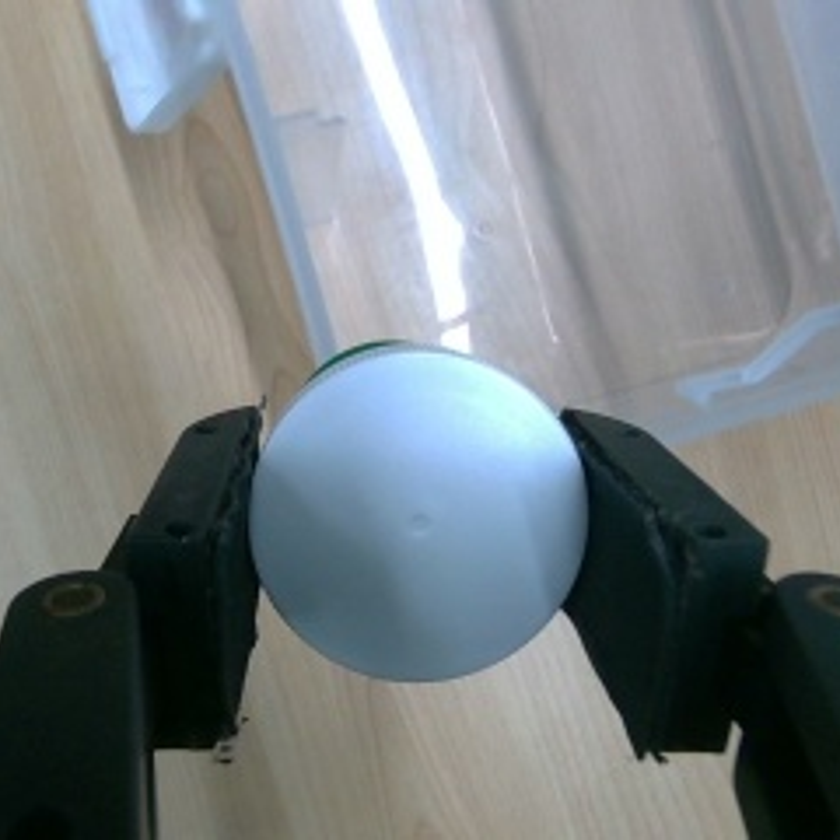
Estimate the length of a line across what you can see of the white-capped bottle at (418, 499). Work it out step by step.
True size ≈ 3.9 cm
Edge pixels: (418, 348), (418, 680)
Apparent size = 680 - 348 = 332 px
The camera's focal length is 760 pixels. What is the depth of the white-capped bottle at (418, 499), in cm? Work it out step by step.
Distance = focal length · true size / apparent size = 760 · 3.9 / 332 = 8.9 cm
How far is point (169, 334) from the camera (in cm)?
27.9
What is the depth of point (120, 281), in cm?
27.8
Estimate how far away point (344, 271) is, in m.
0.280
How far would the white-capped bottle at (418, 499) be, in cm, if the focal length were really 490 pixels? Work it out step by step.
Distance = focal length · true size / apparent size = 490 · 3.9 / 332 = 5.8 cm
